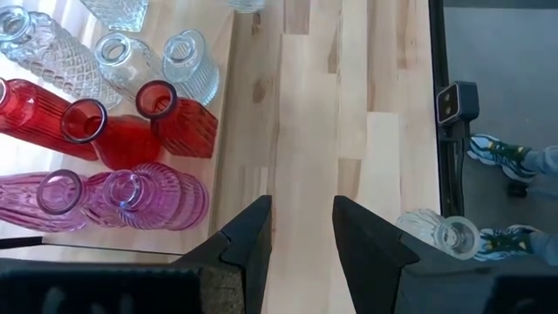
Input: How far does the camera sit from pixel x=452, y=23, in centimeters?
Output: 139.9 centimeters.
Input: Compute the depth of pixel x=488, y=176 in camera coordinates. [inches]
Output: 47.1 inches.
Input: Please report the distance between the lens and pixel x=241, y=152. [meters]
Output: 0.393 meters.
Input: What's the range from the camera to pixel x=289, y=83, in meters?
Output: 0.414 meters.
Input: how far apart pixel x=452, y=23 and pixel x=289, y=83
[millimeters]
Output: 1416 millimeters.
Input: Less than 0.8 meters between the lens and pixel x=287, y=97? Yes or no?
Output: Yes.
